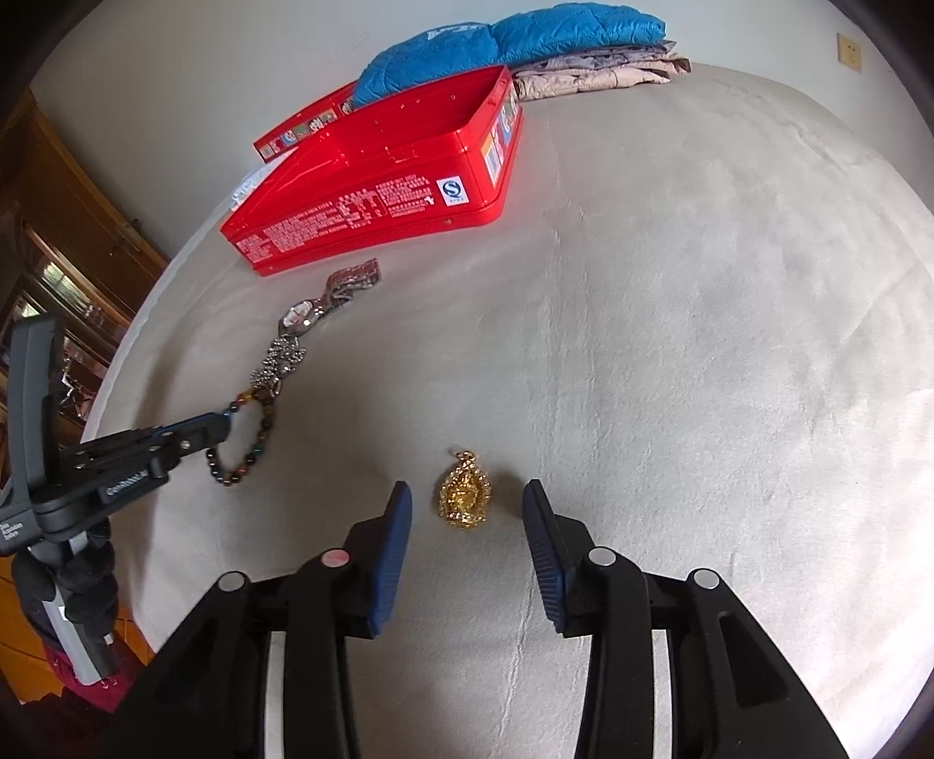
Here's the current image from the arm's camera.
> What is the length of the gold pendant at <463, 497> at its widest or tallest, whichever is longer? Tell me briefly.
That's around 3.0 cm.
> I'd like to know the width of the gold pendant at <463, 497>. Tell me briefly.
Close to 2.0 cm.
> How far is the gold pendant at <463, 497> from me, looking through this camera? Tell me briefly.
That's 13.4 cm.
